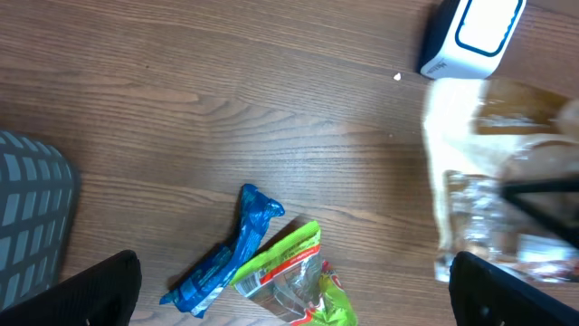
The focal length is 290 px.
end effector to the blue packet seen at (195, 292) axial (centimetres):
16.9
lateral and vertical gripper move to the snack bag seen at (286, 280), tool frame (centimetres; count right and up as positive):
(-0.6, -20.2)
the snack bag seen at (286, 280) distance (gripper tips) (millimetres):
270
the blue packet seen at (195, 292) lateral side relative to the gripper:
left
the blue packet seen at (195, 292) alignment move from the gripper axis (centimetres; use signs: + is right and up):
(-11.2, -21.3)
